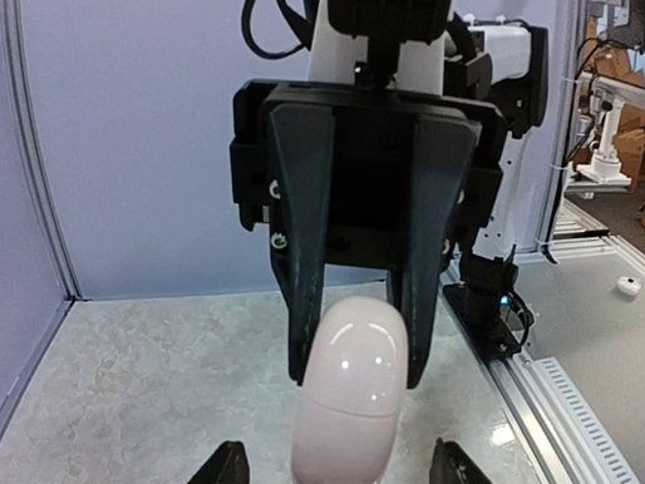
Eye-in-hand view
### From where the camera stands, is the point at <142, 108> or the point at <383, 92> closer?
The point at <383, 92>.

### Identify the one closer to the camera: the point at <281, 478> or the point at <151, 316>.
The point at <281, 478>.

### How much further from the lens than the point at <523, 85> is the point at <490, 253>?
15.0 centimetres.

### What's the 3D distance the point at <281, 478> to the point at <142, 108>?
61.0 centimetres.

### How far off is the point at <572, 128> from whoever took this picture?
73.1 centimetres.

